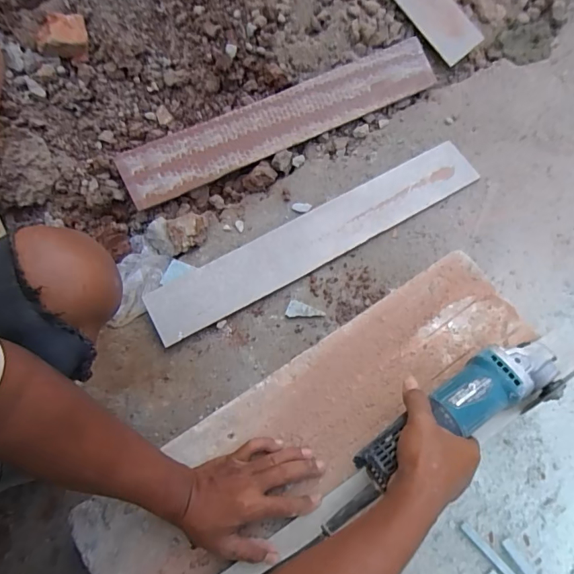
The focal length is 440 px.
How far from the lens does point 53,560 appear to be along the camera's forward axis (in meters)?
0.58

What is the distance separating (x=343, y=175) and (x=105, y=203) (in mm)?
411

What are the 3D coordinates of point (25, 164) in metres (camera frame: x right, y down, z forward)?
(-0.401, -0.188, 0.686)

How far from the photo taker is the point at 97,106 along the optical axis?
2.447ft

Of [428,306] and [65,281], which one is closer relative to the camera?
[65,281]

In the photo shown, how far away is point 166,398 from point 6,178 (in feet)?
1.33

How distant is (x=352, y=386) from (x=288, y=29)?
2.246ft

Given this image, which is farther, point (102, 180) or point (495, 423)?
point (102, 180)

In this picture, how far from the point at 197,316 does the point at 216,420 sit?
19.2 cm

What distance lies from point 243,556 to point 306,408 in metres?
0.17

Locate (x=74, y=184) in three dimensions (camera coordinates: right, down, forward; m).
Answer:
(-0.349, -0.169, 0.734)

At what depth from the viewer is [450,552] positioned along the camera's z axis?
1.820ft

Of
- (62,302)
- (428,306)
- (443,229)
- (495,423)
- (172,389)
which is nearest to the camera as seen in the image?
(62,302)

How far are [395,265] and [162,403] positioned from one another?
1.393 ft

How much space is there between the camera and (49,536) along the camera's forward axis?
1.948 feet

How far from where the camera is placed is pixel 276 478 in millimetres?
478

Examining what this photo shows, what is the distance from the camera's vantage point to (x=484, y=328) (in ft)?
1.84

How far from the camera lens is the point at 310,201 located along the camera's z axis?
0.77m

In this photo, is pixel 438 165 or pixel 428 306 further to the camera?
pixel 438 165

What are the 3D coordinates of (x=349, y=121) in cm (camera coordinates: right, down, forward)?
(11.6, -30.4, 80.5)

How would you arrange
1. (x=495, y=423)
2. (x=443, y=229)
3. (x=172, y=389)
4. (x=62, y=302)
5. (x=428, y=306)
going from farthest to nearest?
(x=443, y=229) > (x=172, y=389) > (x=428, y=306) > (x=495, y=423) > (x=62, y=302)

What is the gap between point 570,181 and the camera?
29.62 inches

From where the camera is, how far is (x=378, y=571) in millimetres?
325
